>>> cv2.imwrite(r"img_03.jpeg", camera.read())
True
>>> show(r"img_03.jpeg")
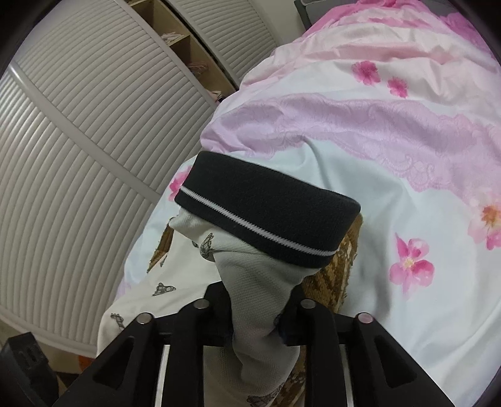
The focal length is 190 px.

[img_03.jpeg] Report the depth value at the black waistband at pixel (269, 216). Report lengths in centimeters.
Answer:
Looking through the camera, the black waistband at pixel (269, 216) is about 7.4 centimeters away.
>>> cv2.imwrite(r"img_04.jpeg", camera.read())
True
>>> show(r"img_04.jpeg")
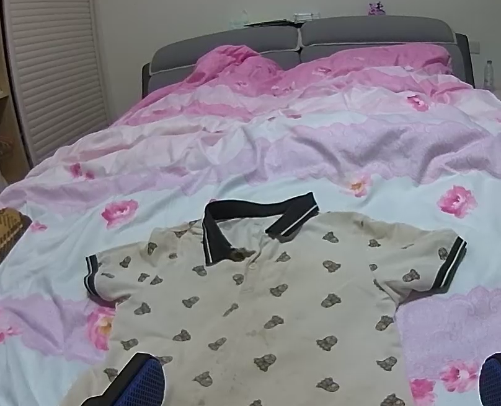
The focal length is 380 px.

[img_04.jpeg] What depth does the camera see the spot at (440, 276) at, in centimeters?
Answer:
The spot at (440, 276) sits 39.7 centimeters from the camera.
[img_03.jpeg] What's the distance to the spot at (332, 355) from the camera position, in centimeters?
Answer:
The spot at (332, 355) appears at a camera distance of 4.8 centimeters.
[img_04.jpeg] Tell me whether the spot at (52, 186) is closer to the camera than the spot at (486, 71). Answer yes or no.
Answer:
yes
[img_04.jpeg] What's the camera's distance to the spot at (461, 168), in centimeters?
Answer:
The distance between the lens and the spot at (461, 168) is 59.2 centimeters.
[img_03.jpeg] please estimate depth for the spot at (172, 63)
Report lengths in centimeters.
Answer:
The estimated depth of the spot at (172, 63) from the camera is 71.2 centimeters.
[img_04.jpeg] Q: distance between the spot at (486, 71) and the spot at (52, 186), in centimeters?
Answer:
The spot at (486, 71) and the spot at (52, 186) are 239.9 centimeters apart.
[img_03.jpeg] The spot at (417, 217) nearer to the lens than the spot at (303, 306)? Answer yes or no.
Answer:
no
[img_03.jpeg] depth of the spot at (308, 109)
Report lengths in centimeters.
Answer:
Looking through the camera, the spot at (308, 109) is about 20.7 centimeters away.
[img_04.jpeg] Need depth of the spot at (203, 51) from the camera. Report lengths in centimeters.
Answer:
By my estimate, the spot at (203, 51) is 207.2 centimeters from the camera.
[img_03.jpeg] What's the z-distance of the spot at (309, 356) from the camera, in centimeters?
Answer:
The depth of the spot at (309, 356) is 5.1 centimeters.
